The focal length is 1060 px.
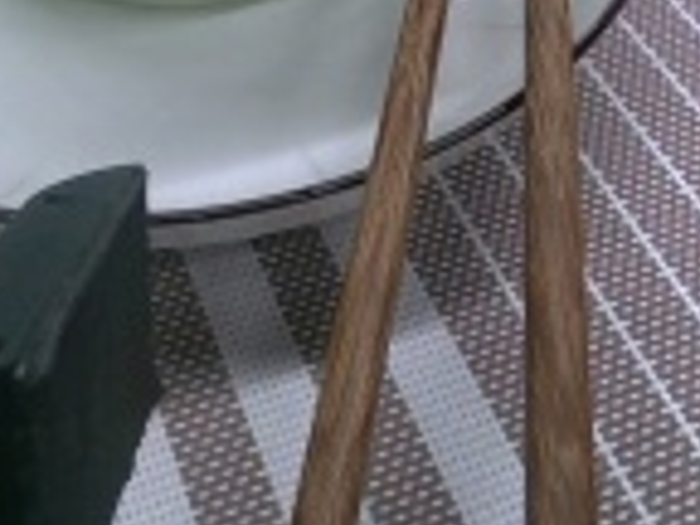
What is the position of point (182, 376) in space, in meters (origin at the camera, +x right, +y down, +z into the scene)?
(-0.026, 0.017, 0.165)

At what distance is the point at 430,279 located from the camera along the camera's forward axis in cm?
17.7

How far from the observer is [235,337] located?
16.9cm

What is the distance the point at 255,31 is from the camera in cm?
19.7

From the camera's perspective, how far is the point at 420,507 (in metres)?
0.15

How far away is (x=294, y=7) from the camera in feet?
0.66

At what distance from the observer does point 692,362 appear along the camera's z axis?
167 mm

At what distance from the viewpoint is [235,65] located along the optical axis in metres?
0.19

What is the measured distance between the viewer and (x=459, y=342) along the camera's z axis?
0.17m

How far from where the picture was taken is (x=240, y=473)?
0.512ft
